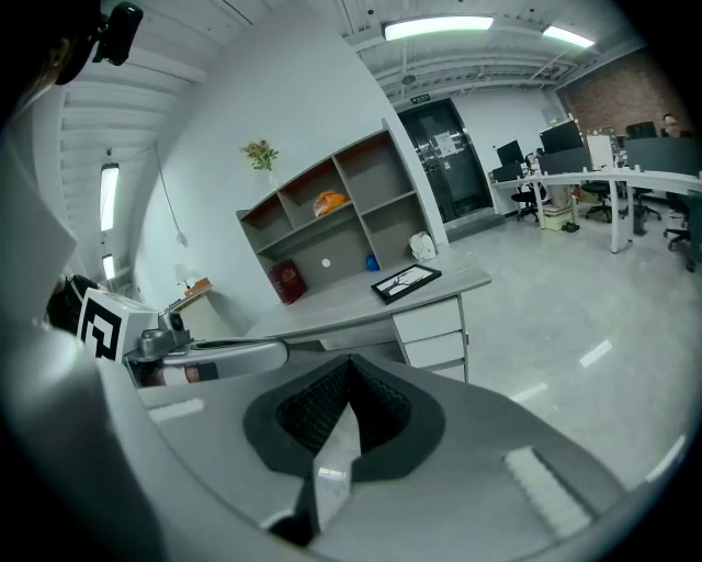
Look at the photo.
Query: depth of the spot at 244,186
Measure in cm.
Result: 84.6
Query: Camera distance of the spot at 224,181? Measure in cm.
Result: 85.7
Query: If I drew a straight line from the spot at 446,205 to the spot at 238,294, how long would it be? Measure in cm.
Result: 367.7
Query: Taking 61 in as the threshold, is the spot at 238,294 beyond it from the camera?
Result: no
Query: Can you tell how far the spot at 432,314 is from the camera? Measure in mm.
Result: 451
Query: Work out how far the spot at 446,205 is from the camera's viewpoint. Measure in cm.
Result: 293.0
